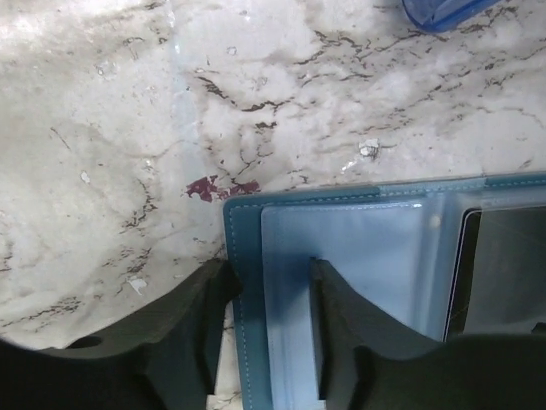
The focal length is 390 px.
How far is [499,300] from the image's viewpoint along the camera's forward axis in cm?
15.7

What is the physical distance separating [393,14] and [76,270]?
143 mm

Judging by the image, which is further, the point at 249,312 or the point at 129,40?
the point at 249,312

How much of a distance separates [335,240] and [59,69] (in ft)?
0.354

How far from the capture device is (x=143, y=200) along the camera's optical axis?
5.51 inches

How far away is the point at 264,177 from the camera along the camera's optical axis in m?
0.142

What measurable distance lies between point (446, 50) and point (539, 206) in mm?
71

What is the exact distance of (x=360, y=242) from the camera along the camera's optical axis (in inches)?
5.90

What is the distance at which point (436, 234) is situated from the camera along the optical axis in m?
0.150

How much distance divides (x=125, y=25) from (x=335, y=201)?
0.292ft

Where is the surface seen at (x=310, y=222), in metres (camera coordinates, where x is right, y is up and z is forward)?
(0.014, -0.007, 0.146)

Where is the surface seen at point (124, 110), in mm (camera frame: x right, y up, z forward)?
(-48, 30, 129)

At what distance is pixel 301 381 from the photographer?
0.169 metres

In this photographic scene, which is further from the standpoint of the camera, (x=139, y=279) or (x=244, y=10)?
(x=139, y=279)

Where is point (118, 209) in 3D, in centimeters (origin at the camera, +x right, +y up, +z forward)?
(-5.5, -0.2, 14.0)

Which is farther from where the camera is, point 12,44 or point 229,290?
point 229,290

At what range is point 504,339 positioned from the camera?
32mm

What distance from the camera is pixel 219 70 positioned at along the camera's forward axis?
12.7 centimetres

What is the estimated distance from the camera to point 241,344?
16.2 cm

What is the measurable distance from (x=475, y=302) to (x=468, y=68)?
9.1 cm
